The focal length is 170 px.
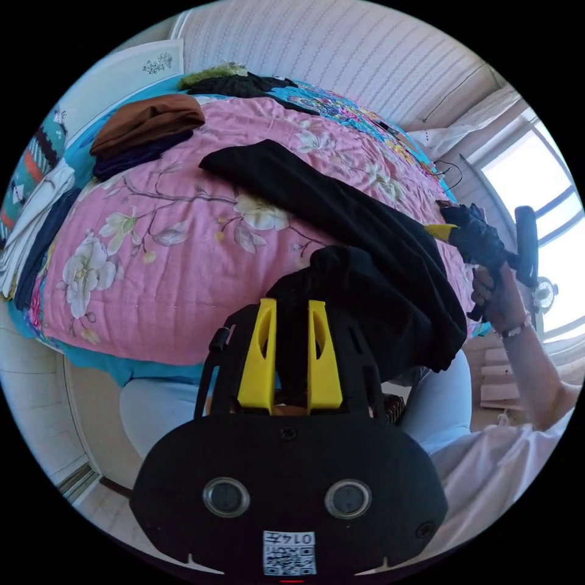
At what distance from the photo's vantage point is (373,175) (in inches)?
16.85

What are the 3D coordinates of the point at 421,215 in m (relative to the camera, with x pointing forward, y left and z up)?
(0.459, -0.444, 0.288)

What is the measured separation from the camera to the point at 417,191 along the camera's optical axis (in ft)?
1.680

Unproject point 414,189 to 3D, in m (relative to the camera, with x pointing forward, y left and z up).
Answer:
(0.507, -0.485, 0.439)

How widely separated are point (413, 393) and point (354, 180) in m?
0.594

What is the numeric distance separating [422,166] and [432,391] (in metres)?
1.344

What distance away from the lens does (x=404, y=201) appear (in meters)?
0.440

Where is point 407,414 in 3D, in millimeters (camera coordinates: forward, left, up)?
(307, -275, -281)

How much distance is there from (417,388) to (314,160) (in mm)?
653

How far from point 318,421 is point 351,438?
0.042ft

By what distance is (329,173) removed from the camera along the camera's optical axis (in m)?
0.353

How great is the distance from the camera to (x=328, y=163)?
367 mm

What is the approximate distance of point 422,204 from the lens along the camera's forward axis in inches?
19.64

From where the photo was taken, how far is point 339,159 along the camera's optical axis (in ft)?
1.291

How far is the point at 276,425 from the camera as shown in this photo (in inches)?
1.89

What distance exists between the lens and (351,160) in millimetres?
412
